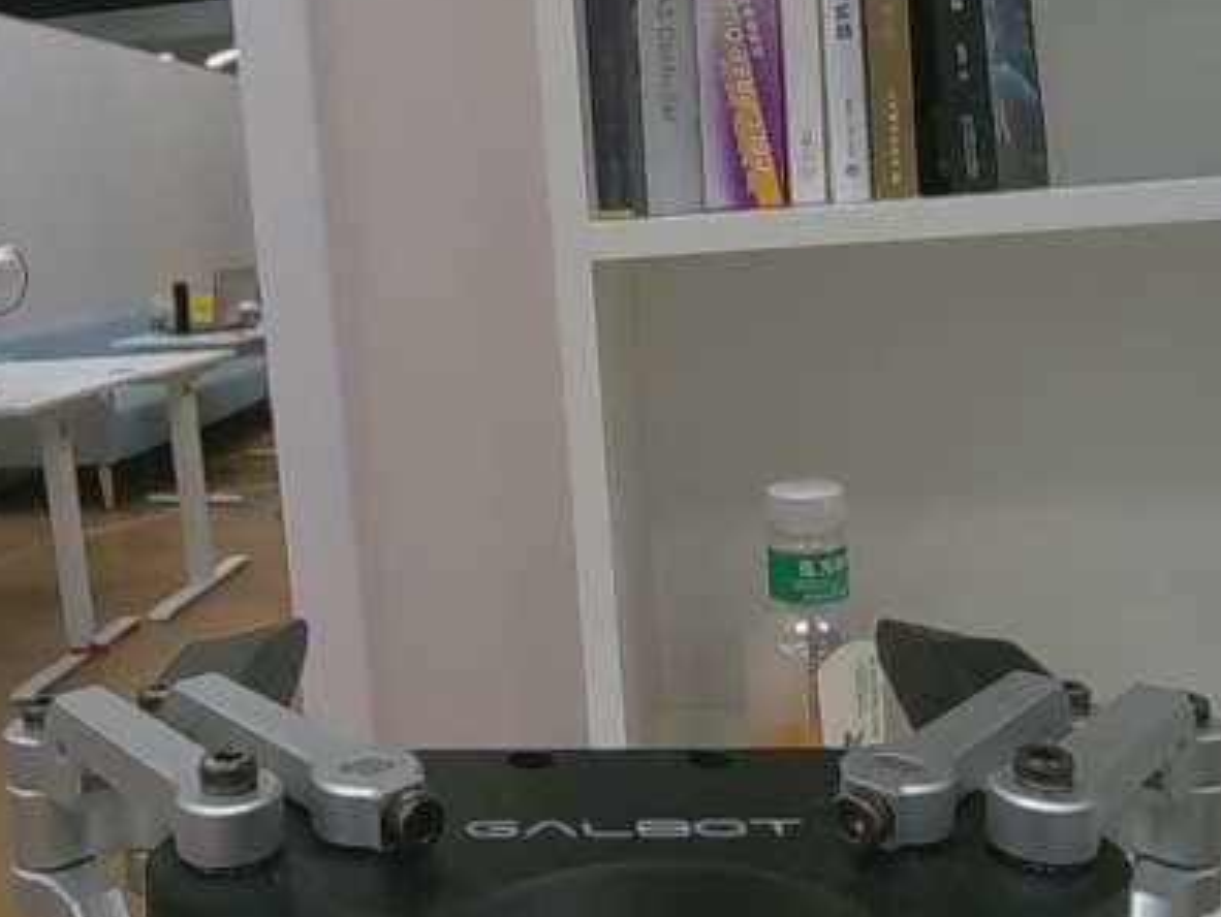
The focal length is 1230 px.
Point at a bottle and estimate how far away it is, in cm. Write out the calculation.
Pixel: (797, 633)
Edges: (766, 611), (846, 617)
Apparent size = √((846 - 766)² + (617 - 611)²) = 80 px
Real size ≈ 4.0 cm
Depth = focal length · real size / apparent size = 1230 · 4.0 / 80 = 61.5 cm
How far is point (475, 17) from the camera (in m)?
0.814
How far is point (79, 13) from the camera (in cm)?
661.6
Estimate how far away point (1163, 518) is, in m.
0.781
